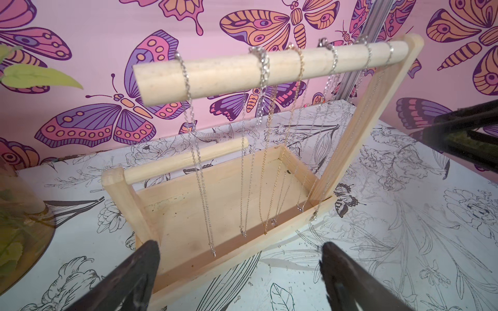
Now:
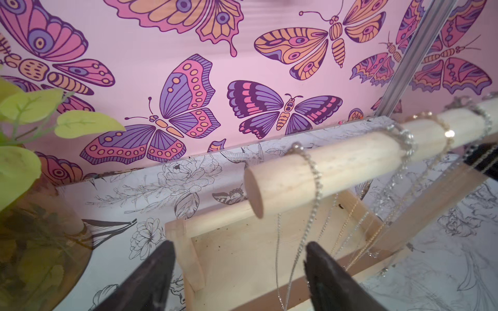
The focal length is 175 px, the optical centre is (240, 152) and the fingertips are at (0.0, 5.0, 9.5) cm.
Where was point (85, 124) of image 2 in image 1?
[37, 77]
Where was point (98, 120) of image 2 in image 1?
[52, 75]
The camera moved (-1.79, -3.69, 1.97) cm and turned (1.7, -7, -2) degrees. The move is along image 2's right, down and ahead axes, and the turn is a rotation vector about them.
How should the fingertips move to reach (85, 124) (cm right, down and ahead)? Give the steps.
Same point in image 1: (37, 77)
Lens distortion: small
With the camera's turn undone = (37, 77) rotated by (-1.7, 7, 2) degrees = (85, 86)
Shift in y = 86 - 124 = -38 px
Pixels from centre = 86 - 152 = -66 px
Depth = (focal length * move down - pixels from centre * move ahead) / shift = (175 * (-3.69) - (-66) * 1.97) / (-38) = (-645.75 - (-130.02)) / (-38) = -515.73 / (-38) = 13.6 cm
Right of the camera = (x - centre x) * depth / focal length = (85 - 240) * 13.6 / 175 = -12.0 cm
Down from the camera = (y - centre y) * depth / focal length = (124 - 152) * 13.6 / 175 = -2.2 cm
Offset = (right, down, depth) - fingertips = (-12.0, -2.2, 13.6) - (0.0, 5.0, 9.5) = (-12.0, -7.2, 4.1) cm
Between the fingers? no
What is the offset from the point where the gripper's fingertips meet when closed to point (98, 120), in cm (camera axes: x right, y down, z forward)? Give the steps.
Same point in image 1: (52, 75)
Lens distortion: small
With the camera's turn undone = (52, 75) rotated by (-1.7, 7, 2) degrees = (97, 84)
Shift in y = 84 - 120 = -36 px
Pixels from centre = 84 - 152 = -68 px
Depth = (focal length * move down - pixels from centre * move ahead) / shift = (175 * (-3.69) - (-68) * 1.97) / (-36) = (-645.75 - (-133.96)) / (-36) = -511.79 / (-36) = 14.2 cm
Right of the camera ~ -11.6 cm
Down from the camera ~ -2.4 cm
Offset = (right, down, depth) - fingertips = (-11.6, -2.4, 14.2) - (0.0, 5.0, 9.5) = (-11.6, -7.4, 4.7) cm
Between the fingers? no
